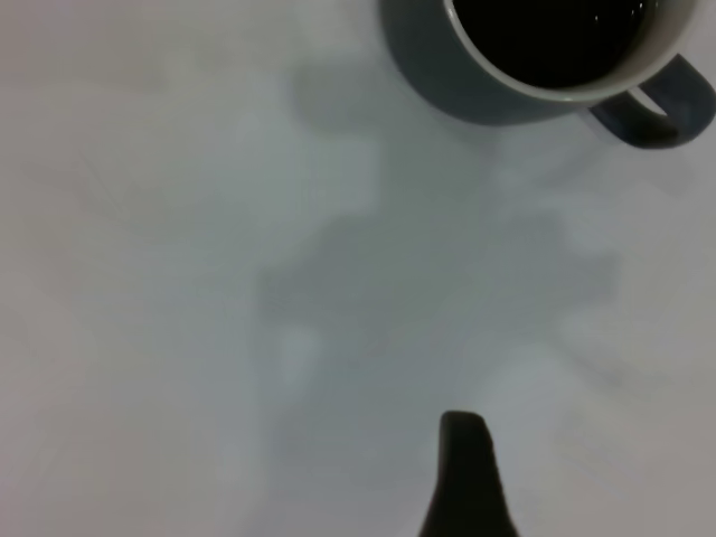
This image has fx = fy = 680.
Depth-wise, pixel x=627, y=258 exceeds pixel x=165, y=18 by 45 millimeters.
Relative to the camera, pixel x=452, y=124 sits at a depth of 296 millimeters.
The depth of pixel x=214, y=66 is 280 millimeters.
